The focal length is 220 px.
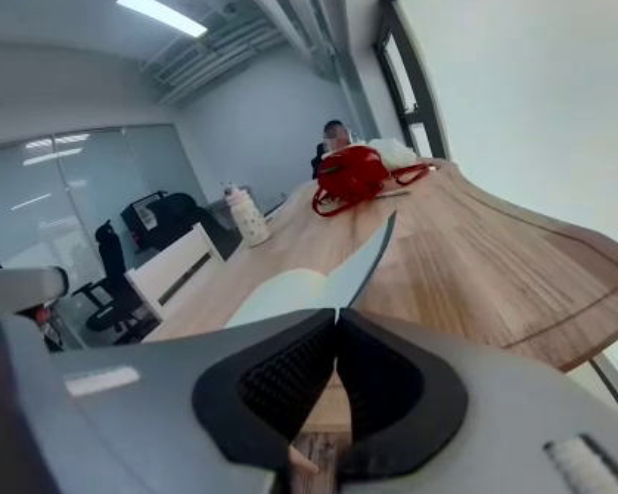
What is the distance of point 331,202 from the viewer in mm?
742

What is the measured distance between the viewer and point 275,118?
315.6cm

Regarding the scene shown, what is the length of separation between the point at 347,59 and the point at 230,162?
2.563 m

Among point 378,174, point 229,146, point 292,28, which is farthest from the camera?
point 229,146

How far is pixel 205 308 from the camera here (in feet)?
1.470

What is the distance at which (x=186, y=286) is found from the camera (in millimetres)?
704

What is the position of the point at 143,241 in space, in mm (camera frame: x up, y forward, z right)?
(-5, 2397, -1948)

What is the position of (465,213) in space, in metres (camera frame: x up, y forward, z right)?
(0.051, 0.339, 0.279)

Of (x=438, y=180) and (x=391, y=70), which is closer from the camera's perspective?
(x=438, y=180)

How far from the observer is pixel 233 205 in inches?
24.84

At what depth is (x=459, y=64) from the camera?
672mm

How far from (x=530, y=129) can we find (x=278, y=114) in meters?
3.394

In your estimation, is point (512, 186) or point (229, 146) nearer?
point (512, 186)

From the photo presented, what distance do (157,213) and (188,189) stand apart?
2.980m

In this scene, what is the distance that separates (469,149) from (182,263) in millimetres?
1500

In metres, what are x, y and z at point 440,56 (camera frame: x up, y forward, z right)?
(1.003, 0.790, 0.697)

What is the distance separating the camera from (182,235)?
1.162 m

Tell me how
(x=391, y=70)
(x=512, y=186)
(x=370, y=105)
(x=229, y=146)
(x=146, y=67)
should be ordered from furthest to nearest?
(x=229, y=146)
(x=146, y=67)
(x=370, y=105)
(x=391, y=70)
(x=512, y=186)

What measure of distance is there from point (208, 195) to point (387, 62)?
3.742 meters

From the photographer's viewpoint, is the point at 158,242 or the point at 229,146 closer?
the point at 158,242

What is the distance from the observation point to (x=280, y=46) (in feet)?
8.439

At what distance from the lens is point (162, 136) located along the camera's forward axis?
3167mm

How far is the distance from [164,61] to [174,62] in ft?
0.997
